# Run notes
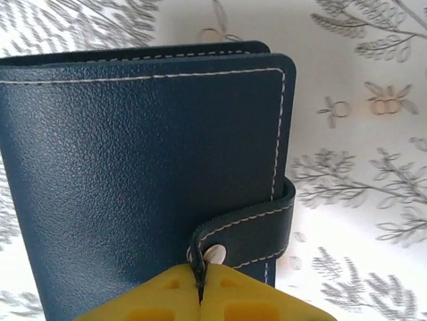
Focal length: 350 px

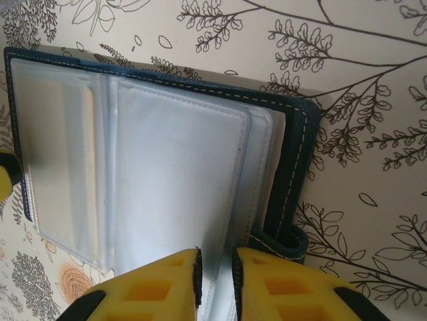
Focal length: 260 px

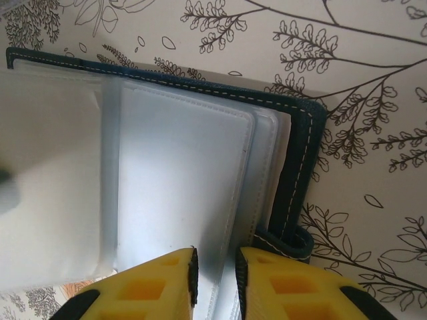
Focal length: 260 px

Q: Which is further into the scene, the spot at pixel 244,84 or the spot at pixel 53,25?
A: The spot at pixel 53,25
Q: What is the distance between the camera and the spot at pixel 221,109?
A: ~3.1 inches
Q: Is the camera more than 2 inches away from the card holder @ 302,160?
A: Yes
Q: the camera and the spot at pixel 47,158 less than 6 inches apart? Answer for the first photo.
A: Yes
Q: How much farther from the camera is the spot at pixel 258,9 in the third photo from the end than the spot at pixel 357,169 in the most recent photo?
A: 1.6 inches
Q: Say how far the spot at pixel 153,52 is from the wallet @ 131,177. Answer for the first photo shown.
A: ~1.4 inches
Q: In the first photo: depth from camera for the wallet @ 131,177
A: ~3.3 inches
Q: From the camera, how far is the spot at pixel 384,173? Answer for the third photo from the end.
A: ~5.1 inches
